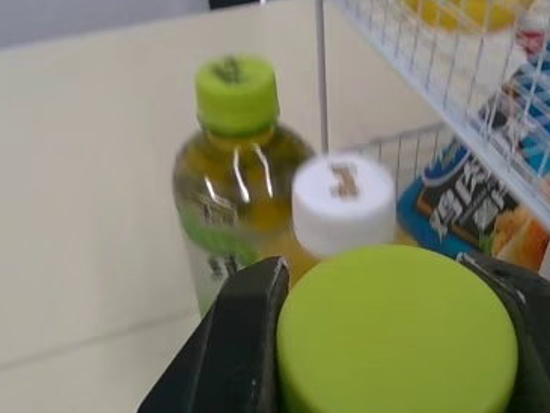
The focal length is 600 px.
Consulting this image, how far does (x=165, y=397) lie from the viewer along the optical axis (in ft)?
0.22

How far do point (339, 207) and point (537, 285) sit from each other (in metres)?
0.09

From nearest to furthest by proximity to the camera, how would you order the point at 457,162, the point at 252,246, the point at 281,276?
the point at 281,276 → the point at 252,246 → the point at 457,162

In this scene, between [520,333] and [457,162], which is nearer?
[520,333]

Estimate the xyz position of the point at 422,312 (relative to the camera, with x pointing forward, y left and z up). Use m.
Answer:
(0.075, -0.019, -0.014)

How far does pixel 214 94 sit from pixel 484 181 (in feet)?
0.45

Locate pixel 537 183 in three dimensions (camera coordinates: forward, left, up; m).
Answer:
(0.167, -0.076, 0.007)

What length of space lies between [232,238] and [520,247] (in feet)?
0.40

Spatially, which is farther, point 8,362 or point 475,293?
point 8,362

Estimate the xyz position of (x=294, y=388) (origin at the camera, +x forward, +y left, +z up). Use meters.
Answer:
(0.069, -0.002, -0.021)

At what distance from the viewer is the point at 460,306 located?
75mm

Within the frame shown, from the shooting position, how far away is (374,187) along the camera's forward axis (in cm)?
16.6

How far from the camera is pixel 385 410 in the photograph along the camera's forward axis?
0.214ft

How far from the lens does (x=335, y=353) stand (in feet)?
0.23

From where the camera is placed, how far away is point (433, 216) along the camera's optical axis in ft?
1.00

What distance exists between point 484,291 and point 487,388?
15 mm

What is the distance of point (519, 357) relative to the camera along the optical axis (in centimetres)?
7.0

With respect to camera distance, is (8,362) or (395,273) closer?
(395,273)

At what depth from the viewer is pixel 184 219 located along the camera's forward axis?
0.24m

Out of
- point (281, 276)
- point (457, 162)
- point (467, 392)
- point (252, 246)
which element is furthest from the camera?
point (457, 162)

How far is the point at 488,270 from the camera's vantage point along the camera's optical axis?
0.08 metres
